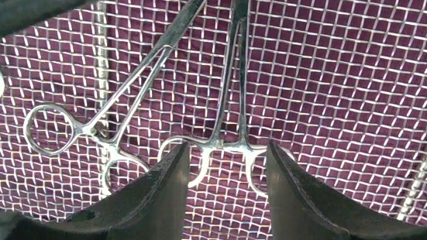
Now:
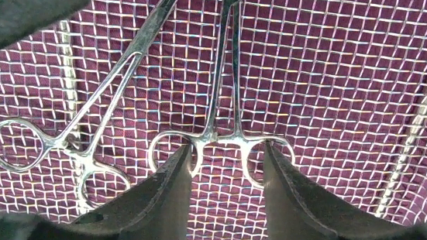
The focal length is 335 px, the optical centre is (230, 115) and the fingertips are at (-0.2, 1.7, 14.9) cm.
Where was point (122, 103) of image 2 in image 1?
[150, 94]
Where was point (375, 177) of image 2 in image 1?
[395, 185]
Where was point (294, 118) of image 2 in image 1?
[301, 126]
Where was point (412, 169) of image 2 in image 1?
out of view
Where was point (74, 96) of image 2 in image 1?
[105, 85]
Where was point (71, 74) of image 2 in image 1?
[104, 64]
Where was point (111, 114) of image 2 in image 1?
[139, 105]
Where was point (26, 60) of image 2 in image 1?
[64, 49]
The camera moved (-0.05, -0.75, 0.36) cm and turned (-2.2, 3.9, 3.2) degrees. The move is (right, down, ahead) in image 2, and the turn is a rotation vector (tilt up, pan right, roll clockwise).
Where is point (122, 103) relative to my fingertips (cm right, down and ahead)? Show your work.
In image 1: (150, 94)
Lens distortion: small
Without the rotation = (150, 94) rotated by (2.2, -3.9, -3.2) degrees = (124, 86)
Parallax in y = 86 - 103 = -17 px
Pixels from centre = 86 - 115 = -29 px
Depth = (focal length * move down - pixels from centre * move ahead) / parallax = (335 * (-0.75) - (-29) * 0.36) / (-17) = (-251.25 - (-10.44)) / (-17) = -240.81 / (-17) = 14.2 cm
Right of the camera = (x - centre x) * depth / focal length = (122 - 230) * 14.2 / 335 = -4.6 cm
Down from the camera = (y - centre y) * depth / focal length = (103 - 115) * 14.2 / 335 = -0.5 cm
From the fingertips = (right, down, depth) - fingertips = (-4.6, -0.5, 14.2) - (-0.2, 1.7, 14.9) = (-4.4, -2.2, -0.7) cm
Would closing now pinch that exact spot? no
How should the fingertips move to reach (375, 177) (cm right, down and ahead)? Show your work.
In image 1: (395, 185)
Lens distortion: small
Without the rotation = (395, 185) rotated by (2.2, -3.9, -3.2) degrees = (370, 161)
Parallax in y = 161 - 177 = -16 px
Pixels from centre = 161 - 115 = 46 px
Depth = (focal length * move down - pixels from centre * move ahead) / parallax = (335 * (-0.75) - 46 * 0.36) / (-16) = (-251.25 - 16.56) / (-16) = -267.81 / (-16) = 16.7 cm
Right of the camera = (x - centre x) * depth / focal length = (375 - 230) * 16.7 / 335 = 7.2 cm
Down from the camera = (y - centre y) * depth / focal length = (177 - 115) * 16.7 / 335 = 3.1 cm
From the fingertips = (right, down, depth) - fingertips = (7.2, 3.1, 16.7) - (-0.2, 1.7, 14.9) = (7.4, 1.4, 1.8) cm
Would closing now pinch that exact spot? no
